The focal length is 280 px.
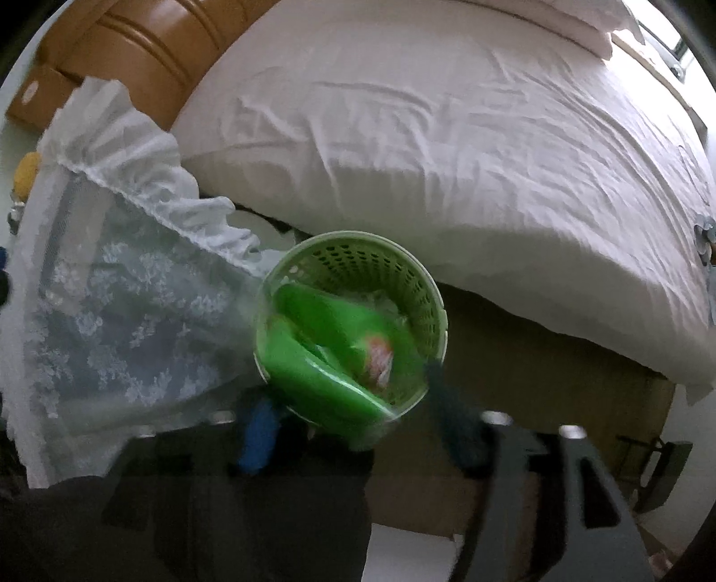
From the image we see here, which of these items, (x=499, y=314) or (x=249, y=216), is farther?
(x=499, y=314)

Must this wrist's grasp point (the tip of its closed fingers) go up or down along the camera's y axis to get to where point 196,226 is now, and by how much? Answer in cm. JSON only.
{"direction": "up", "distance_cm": 12.2}

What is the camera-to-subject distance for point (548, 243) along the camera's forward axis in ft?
1.132

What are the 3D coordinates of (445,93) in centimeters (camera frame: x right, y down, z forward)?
(17.2, -38.8, 40.3)

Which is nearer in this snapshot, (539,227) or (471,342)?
(539,227)

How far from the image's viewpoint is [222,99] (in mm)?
475

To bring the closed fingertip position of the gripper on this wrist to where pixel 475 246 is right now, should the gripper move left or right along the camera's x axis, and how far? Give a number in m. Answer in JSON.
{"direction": "right", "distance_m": 0.182}

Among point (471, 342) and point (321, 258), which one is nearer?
point (321, 258)

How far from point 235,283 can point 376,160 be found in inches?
11.46

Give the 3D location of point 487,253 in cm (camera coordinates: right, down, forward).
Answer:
(20.5, -6.6, 39.5)

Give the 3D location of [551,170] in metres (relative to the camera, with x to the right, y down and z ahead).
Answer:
(0.342, -0.219, 0.356)

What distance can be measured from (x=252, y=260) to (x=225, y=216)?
9.1 centimetres

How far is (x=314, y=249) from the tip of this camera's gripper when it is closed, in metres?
0.281

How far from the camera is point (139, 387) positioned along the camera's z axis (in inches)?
11.22

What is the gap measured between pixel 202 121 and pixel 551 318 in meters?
0.917

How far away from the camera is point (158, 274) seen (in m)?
0.272

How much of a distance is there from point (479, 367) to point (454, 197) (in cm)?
52.1

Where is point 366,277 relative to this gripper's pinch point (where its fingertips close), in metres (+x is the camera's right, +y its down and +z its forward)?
(0.018, -0.070, 0.413)

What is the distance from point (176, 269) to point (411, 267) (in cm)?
30.7

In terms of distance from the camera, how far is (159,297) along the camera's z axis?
283 mm

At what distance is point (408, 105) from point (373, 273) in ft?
1.077

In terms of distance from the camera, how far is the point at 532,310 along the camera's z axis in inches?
19.48

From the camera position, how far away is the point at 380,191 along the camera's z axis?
402 mm

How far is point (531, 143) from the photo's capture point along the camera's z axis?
0.369 meters

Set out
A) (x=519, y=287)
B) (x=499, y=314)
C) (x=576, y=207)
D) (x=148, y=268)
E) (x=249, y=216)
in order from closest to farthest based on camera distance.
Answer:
(x=148, y=268) → (x=576, y=207) → (x=519, y=287) → (x=249, y=216) → (x=499, y=314)

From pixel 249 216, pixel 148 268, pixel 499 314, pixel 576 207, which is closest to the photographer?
pixel 148 268

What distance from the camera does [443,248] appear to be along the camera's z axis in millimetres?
414
